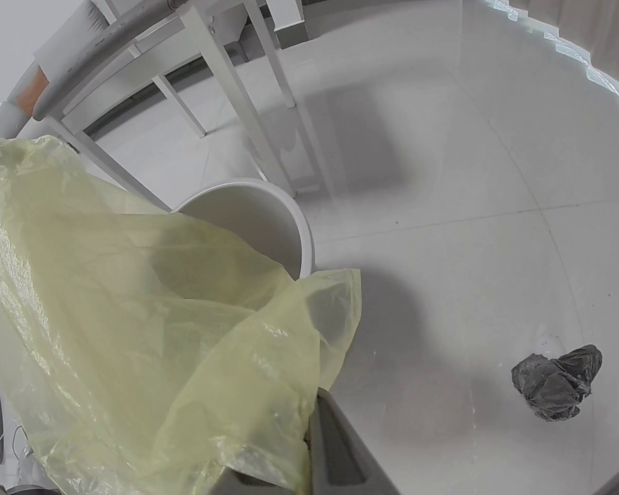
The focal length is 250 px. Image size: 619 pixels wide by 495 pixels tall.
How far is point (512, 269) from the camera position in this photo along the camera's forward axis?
0.37 metres

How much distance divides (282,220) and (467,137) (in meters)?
0.52

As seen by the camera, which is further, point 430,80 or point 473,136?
point 430,80

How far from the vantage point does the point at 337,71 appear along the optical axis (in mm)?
774

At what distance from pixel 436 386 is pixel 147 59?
0.64 metres

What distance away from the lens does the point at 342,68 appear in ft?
2.54

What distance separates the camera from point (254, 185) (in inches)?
10.94

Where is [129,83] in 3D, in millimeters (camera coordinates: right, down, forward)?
(-267, -251, 286)

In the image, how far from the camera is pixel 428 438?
0.30 m

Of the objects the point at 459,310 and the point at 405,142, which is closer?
the point at 459,310

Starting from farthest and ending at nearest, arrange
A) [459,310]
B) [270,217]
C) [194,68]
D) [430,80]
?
[194,68]
[430,80]
[459,310]
[270,217]

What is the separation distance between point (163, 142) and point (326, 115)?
0.68 metres

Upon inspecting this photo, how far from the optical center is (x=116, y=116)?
1.32 m

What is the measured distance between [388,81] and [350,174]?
0.40m

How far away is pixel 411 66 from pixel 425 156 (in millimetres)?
435

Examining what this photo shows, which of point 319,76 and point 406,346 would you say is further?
point 319,76

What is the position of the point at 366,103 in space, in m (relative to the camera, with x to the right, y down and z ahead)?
(0.162, -0.407, 0.653)

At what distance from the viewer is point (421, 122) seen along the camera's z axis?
0.57 meters

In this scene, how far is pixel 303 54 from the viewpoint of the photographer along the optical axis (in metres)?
0.90

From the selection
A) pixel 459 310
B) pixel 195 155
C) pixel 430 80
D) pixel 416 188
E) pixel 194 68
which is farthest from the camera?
pixel 194 68

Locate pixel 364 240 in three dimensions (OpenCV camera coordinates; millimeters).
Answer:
(105, -14, 474)

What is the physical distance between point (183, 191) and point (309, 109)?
44.7cm

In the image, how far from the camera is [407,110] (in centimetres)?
60.1
